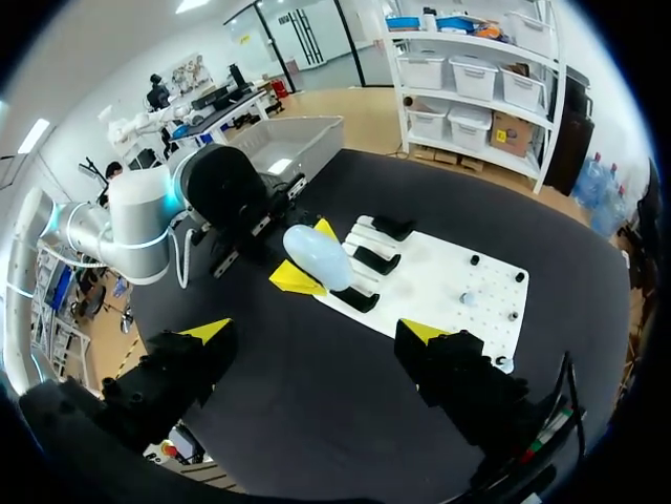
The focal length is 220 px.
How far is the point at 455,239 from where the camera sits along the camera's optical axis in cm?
29.6

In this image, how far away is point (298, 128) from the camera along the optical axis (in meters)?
0.582

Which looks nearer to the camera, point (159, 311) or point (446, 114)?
point (159, 311)

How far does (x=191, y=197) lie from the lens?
160mm

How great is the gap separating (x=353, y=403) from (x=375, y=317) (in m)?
0.114

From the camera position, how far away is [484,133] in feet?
3.466

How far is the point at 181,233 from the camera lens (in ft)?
1.749

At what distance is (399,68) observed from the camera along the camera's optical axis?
1.073 m

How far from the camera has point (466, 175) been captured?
0.362m

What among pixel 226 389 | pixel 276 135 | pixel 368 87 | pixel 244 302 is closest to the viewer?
pixel 226 389

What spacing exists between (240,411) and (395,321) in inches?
9.96

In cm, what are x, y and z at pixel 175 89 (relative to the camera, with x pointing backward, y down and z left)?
(-270.5, -293.5, 277.8)

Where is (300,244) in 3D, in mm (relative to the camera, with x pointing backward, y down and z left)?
(-138, -1, 14)

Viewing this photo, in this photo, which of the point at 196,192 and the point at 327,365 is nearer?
the point at 196,192

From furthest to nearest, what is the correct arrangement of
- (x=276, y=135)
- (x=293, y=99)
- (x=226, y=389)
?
1. (x=293, y=99)
2. (x=276, y=135)
3. (x=226, y=389)

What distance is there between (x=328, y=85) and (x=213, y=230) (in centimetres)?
407.5

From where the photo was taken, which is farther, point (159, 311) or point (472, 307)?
point (159, 311)

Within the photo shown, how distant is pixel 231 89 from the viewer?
165.3 cm

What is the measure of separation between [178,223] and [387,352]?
0.646 meters

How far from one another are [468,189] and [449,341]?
37.8cm

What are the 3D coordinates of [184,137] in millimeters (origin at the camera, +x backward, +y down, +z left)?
(-1606, -1016, 1303)

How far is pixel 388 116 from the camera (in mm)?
2120

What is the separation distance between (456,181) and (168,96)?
11.810 feet
